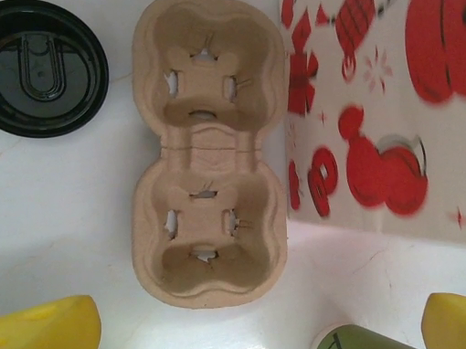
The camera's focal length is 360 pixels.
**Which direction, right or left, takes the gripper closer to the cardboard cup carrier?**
left

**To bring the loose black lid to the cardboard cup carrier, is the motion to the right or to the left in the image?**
right

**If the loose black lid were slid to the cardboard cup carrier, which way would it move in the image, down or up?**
down

